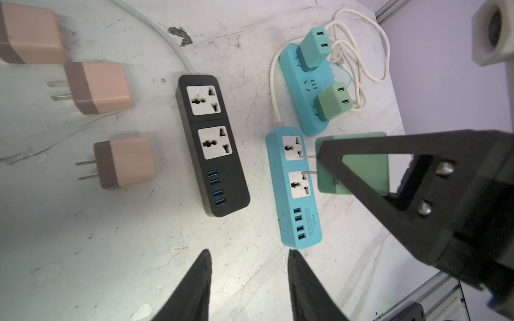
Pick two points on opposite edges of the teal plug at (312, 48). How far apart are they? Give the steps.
Real size ≈ 4.5 cm
Edge pixels: (302, 40), (325, 59)
Apparent size = √((325 - 302)² + (59 - 40)²) = 30 px
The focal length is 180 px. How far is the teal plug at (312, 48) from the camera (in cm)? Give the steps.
Depth = focal length × real size / apparent size = 180 × 4.5 / 30 = 27.0 cm
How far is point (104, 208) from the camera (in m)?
0.178
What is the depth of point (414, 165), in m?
0.132
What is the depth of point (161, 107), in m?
0.221
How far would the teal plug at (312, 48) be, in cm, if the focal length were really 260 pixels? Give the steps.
Depth = focal length × real size / apparent size = 260 × 4.5 / 30 = 39.0 cm
